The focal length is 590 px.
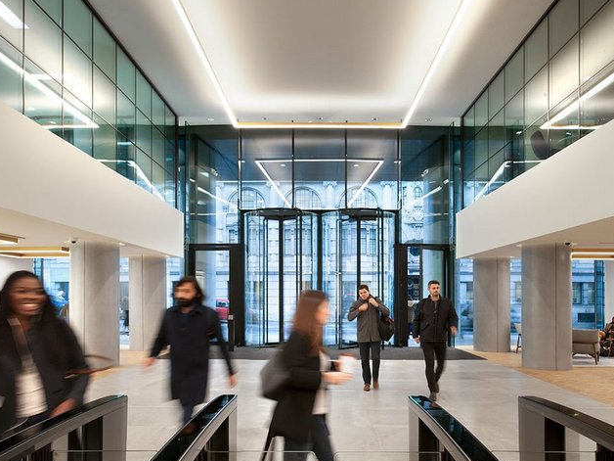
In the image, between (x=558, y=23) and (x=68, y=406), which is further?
(x=558, y=23)

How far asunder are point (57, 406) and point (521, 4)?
9888 mm

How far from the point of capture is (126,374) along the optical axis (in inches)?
454

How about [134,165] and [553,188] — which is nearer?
[553,188]

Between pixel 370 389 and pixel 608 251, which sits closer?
pixel 370 389

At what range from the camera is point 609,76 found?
8582 mm

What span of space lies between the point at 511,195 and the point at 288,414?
31.5 ft

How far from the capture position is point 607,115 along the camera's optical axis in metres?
8.39

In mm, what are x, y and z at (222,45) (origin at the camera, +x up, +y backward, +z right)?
(3607, -11582, -1649)

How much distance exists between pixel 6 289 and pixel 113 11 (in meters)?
8.34

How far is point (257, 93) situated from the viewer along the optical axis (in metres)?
14.5

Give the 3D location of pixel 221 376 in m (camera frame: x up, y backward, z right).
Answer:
(-2.70, -11.02, -1.58)

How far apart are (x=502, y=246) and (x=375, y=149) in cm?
645

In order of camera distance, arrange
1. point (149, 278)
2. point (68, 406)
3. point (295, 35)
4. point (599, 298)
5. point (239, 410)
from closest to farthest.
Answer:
point (68, 406)
point (239, 410)
point (295, 35)
point (149, 278)
point (599, 298)

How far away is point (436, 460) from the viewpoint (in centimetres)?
307

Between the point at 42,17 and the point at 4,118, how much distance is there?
2.80 meters

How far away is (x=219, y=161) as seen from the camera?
18.2 meters

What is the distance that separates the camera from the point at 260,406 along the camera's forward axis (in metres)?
8.05

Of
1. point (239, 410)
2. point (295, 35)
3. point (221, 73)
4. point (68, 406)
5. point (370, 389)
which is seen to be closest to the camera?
point (68, 406)

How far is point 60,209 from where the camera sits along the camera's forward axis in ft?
28.2

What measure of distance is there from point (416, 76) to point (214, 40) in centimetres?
464

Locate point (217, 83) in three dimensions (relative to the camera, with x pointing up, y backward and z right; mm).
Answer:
(2900, -11736, -1767)

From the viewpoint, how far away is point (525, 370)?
12344 mm
